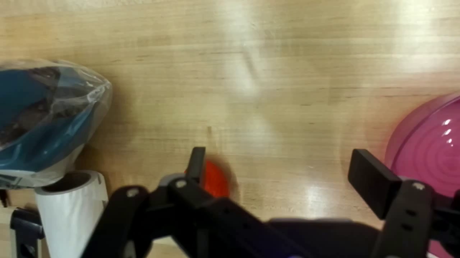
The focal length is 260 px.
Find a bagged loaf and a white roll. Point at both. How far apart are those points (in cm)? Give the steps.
Bagged loaf: at (46, 118), depth: about 18.9 cm
White roll: at (73, 211), depth: about 24.8 cm
Difference in the image plane: about 8.7 cm
Depth difference = 24.8 - 18.9 = 5.9 cm
Distance = sqrt(difference in the image plane^2 + depth difference^2) = sqrt(8.7^2 + 5.9^2) = 10.5 cm
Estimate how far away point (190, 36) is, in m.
0.221
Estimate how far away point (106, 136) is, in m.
0.268
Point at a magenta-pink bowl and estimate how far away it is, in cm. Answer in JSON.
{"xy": [431, 151], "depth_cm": 19.8}
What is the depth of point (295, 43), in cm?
20.4
